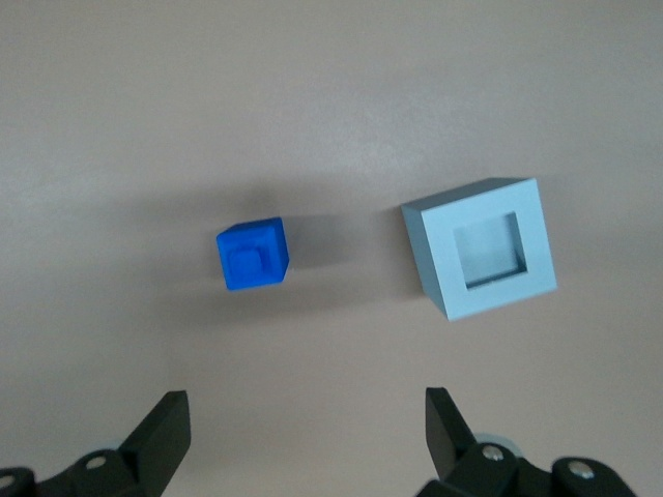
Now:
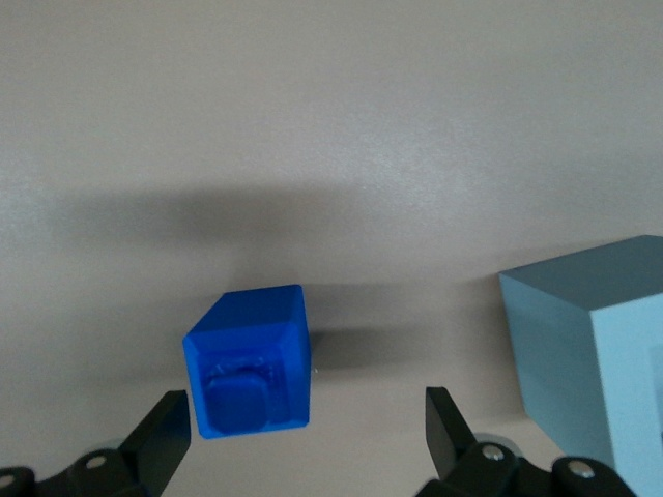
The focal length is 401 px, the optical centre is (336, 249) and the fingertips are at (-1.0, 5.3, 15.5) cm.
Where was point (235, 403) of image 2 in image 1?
[244, 266]
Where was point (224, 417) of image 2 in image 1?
[240, 273]
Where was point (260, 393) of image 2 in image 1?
[256, 261]
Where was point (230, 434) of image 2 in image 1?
[243, 286]
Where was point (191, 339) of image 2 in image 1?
[219, 237]
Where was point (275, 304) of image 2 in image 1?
[263, 222]
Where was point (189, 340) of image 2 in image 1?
[218, 238]
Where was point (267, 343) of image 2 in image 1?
[259, 236]
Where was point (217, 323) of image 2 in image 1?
[232, 230]
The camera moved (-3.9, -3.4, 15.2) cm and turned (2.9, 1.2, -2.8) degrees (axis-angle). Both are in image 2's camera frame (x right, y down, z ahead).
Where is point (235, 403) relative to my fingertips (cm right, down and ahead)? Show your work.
Match in image 1: (244, 266)
Lens distortion: small
Corrected for the turn = (244, 266) rotated by (-2.9, -1.2, 2.8) degrees = (234, 282)
Parallax in y = 282 - 403 = -121 px
Pixels from centre = 282 - 249 = 33 px
Depth = (focal length × move down - pixels from centre × move ahead) / parallax = (401 × (-3.4) - 33 × 15.2) / (-121) = (-1363.4 - 501.6) / (-121) = -1865 / (-121) = 15.4 cm
Right of the camera = (x - centre x) × depth / focal length = (235 - 336) × 15.4 / 401 = -3.9 cm
Down from the camera = (y - centre y) × depth / focal length = (403 - 249) × 15.4 / 401 = 5.9 cm
Offset = (right, down, depth) - fingertips = (-3.9, 5.9, 15.4) - (-1.0, 5.3, 15.5) = (-2.9, 0.6, -0.1) cm
Between the fingers? maybe
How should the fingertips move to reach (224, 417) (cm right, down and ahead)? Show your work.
Match in image 1: (240, 273)
Lens distortion: small
Corrected for the turn = (240, 273) rotated by (-2.9, -1.2, 2.8) degrees = (229, 289)
Parallax in y = 289 - 417 = -128 px
Pixels from centre = 289 - 249 = 40 px
Depth = (focal length × move down - pixels from centre × move ahead) / parallax = (401 × (-3.4) - 40 × 15.2) / (-128) = (-1363.4 - 608) / (-128) = -1971.4 / (-128) = 15.4 cm
Right of the camera = (x - centre x) × depth / focal length = (224 - 336) × 15.4 / 401 = -4.3 cm
Down from the camera = (y - centre y) × depth / focal length = (417 - 249) × 15.4 / 401 = 6.5 cm
Offset = (right, down, depth) - fingertips = (-4.3, 6.5, 15.4) - (-1.0, 5.3, 15.5) = (-3.3, 1.2, -0.1) cm
Between the fingers? maybe
